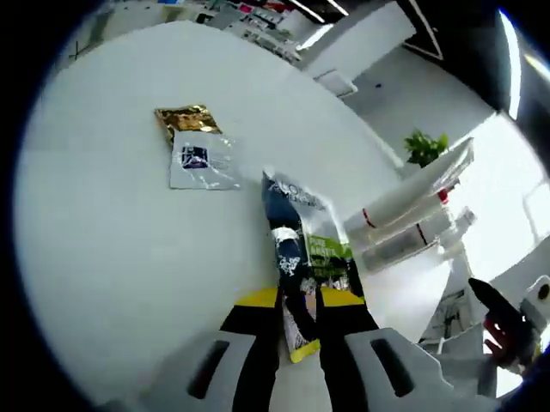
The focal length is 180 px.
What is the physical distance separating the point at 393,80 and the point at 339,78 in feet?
7.303

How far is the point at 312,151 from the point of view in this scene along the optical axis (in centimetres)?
27.4

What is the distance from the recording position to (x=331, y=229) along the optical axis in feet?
0.624

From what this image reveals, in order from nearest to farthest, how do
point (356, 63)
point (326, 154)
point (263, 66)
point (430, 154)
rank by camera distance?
point (326, 154), point (263, 66), point (430, 154), point (356, 63)

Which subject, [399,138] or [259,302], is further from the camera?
[399,138]

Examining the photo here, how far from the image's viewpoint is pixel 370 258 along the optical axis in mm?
201

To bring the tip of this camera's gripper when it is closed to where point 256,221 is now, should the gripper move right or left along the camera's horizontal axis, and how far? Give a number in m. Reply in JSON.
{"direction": "left", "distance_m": 0.027}

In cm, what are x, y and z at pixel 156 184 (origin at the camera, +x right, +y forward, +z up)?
(-9.8, 10.3, 1.9)

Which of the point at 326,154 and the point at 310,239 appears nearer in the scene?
the point at 310,239

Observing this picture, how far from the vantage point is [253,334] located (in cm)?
6.1

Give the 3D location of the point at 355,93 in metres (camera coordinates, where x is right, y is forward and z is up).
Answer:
(1.114, 2.624, 2.088)

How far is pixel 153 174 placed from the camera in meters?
0.104

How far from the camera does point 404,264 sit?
0.290 metres

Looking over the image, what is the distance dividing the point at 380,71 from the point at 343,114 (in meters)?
2.866

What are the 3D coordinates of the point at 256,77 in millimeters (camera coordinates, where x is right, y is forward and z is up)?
(-82, 323, 299)

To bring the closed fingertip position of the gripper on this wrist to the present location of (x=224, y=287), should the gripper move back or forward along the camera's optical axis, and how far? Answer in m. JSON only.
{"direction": "back", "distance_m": 0.021}

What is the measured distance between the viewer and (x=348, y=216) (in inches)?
9.38

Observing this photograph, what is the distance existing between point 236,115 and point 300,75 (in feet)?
2.265

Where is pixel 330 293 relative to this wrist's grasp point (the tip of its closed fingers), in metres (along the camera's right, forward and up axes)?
(0.025, -0.027, 0.001)

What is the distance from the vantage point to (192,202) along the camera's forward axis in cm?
11.7

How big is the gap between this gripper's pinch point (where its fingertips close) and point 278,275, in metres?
0.011

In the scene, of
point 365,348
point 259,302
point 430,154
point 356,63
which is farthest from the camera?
point 356,63

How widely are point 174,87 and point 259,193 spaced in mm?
186

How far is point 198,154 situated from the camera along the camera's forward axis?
0.138 metres

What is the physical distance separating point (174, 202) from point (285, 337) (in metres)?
0.123

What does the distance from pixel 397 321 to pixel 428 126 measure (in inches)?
103.68

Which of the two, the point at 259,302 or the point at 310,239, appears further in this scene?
the point at 310,239
